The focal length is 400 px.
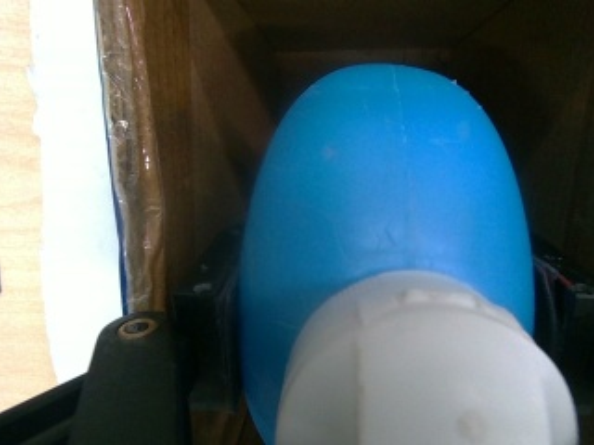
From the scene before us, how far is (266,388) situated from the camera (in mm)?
75

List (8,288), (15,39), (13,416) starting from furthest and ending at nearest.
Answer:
1. (8,288)
2. (15,39)
3. (13,416)

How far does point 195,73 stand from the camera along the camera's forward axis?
7.9cm

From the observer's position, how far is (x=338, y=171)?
0.070m

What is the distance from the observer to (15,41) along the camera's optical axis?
0.773 ft

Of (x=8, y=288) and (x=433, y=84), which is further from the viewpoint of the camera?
(x=8, y=288)

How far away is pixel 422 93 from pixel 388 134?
0.013 meters

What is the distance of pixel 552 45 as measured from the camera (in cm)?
10.5

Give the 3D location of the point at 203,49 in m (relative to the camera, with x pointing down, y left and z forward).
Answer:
(-0.035, 0.019, 0.082)

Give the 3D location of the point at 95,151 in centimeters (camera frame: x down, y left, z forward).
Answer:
(-4.0, 11.2, 23.6)

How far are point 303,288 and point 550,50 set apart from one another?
8.7 cm

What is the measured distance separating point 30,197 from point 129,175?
231mm

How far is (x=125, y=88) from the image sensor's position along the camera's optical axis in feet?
0.219

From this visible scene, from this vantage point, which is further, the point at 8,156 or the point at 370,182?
the point at 8,156

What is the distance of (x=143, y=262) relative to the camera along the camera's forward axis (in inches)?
2.62

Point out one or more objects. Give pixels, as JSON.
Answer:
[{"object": "white ribbed cap", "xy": [426, 366]}]

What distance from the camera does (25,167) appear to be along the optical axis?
249mm

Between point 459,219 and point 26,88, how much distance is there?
260 millimetres
